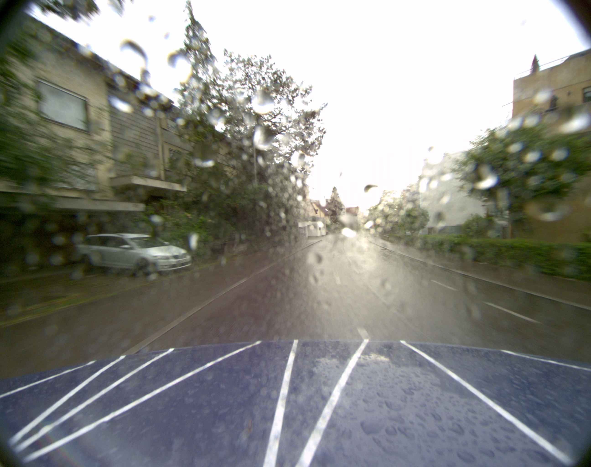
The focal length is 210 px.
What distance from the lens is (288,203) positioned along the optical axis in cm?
1491

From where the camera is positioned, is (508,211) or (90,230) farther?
(90,230)

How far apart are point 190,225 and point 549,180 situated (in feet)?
49.4

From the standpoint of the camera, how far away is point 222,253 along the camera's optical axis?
1254 cm

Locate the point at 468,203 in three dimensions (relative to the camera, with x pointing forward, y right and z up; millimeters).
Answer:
(23227, 19289, 3620)

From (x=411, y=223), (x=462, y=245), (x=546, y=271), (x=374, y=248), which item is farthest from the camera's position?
(x=411, y=223)

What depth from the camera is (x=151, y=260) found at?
735 cm

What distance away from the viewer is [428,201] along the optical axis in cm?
2602

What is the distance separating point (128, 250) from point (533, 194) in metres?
14.4

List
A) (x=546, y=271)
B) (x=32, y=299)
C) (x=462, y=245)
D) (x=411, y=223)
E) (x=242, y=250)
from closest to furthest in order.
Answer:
(x=32, y=299) < (x=546, y=271) < (x=462, y=245) < (x=242, y=250) < (x=411, y=223)

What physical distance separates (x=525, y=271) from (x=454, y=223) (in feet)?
67.5

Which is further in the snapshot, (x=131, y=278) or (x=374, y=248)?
(x=374, y=248)

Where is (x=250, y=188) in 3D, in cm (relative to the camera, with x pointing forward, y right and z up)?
(1443, -321, 328)

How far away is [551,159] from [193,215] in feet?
59.7

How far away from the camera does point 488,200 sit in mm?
8132

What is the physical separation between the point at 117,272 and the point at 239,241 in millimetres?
6874

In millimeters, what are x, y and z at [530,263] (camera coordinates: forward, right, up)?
(7013, 7918, -927)

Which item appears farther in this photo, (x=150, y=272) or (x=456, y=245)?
(x=456, y=245)

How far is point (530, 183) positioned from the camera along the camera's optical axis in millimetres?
7354

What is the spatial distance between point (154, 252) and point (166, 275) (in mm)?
1004

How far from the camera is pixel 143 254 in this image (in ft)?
24.7

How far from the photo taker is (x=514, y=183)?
7.12 metres

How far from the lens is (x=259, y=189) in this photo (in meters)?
14.1
